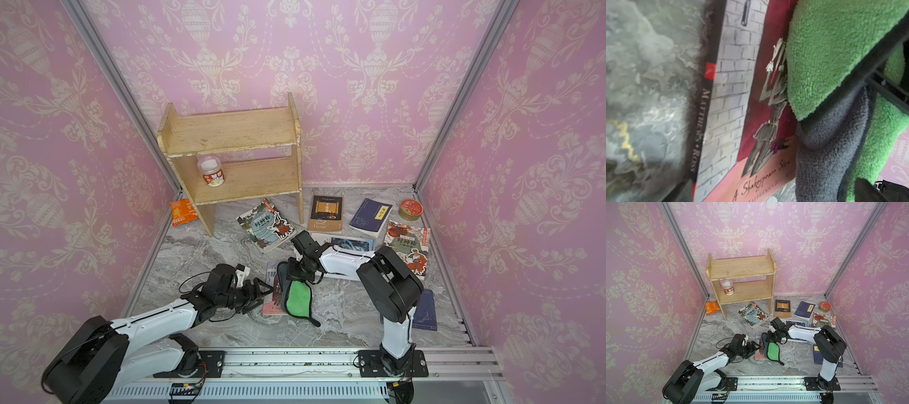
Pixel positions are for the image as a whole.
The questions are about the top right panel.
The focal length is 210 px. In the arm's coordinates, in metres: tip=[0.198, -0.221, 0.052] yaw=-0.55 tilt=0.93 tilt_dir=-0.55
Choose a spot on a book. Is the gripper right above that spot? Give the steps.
Book: pixel (745, 81)
Spot straight below the gripper: (719, 149)
Gap right in the image ≈ 0.024 m
Gap up in the image ≈ 0.029 m
Image right, in the arm's axes = (cos(yaw), sin(yaw)) = (cos(-0.55), sin(-0.55)) = (0.853, -0.523)
Image up, in the arm's axes = (-sin(yaw), cos(yaw)) = (0.523, 0.853)
Move = gap right × image right + gap up × image up = 0.024 × (0.853, -0.523) + 0.029 × (0.523, 0.853) = (0.036, 0.012) m
Target = tip + move = (0.198, -0.221) + (0.036, 0.012) = (0.234, -0.209) m
Length of the move = √(0.036² + 0.012²) = 0.038 m
Lined up (within 0.02 m)? 0.038 ≥ 0.02, so no
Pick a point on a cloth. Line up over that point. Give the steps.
Cloth: pixel (849, 41)
Spot straight below the gripper: (719, 149)
Gap right in the image ≈ 0.051 m
Gap up in the image ≈ 0.052 m
Image right, in the arm's axes = (cos(yaw), sin(yaw)) = (cos(-0.55), sin(-0.55)) = (0.853, -0.523)
Image up, in the arm's axes = (-sin(yaw), cos(yaw)) = (0.523, 0.853)
Move = gap right × image right + gap up × image up = 0.051 × (0.853, -0.523) + 0.052 × (0.523, 0.853) = (0.071, 0.018) m
Target = tip + move = (0.198, -0.221) + (0.071, 0.018) = (0.269, -0.203) m
Length of the move = √(0.071² + 0.018²) = 0.073 m
Lined up before the move (within 0.02 m)? 0.073 ≥ 0.02, so no
